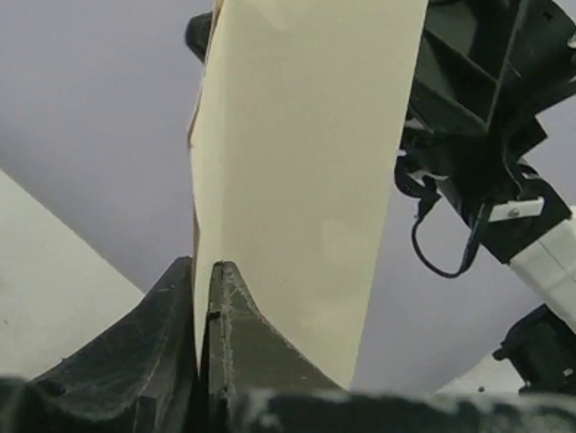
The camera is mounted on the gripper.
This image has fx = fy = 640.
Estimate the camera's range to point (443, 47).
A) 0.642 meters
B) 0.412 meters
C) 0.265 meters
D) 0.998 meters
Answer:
C)
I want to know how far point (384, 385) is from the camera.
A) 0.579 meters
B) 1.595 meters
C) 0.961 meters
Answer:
C)
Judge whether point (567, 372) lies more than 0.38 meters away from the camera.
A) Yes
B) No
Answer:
A)
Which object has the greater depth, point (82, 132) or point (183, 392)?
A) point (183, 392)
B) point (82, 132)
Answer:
B)
